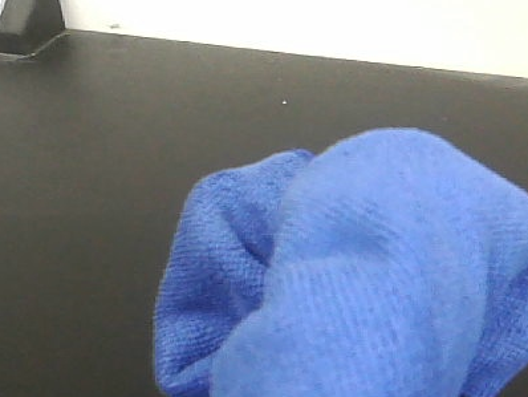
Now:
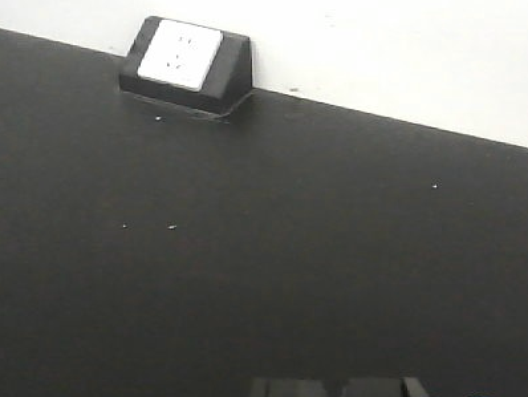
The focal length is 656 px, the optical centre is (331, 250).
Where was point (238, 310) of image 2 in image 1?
[55, 242]
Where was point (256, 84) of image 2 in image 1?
[69, 24]
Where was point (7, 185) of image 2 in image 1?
out of view
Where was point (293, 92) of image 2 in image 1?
[114, 29]
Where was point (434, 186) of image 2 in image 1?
[283, 103]
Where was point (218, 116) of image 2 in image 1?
[21, 57]
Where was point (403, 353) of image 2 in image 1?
hidden
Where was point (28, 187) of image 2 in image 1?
out of view
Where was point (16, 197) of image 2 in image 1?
out of view
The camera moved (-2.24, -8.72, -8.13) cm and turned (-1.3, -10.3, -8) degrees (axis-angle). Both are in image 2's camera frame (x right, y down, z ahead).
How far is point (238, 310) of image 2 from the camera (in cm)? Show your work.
Match in image 1: (55, 242)
Lens distortion: small
With the camera's turn undone = (55, 242) rotated by (1.3, 10.3, 8) degrees = (189, 200)
Shift in y = 200 - 310 = -110 px
Pixels from centre = 200 - 250 = -50 px
Depth = (focal length × move down - pixels from centre × move ahead) / shift = (656 × (-8.72) - (-50) × (-8.13)) / (-110) = (-5720.32 - 406.5) / (-110) = -6126.82 / (-110) = 55.7 cm
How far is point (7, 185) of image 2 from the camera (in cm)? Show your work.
Match in image 1: out of view, so can't triangulate
Depth by eye ≈ 68.3 cm
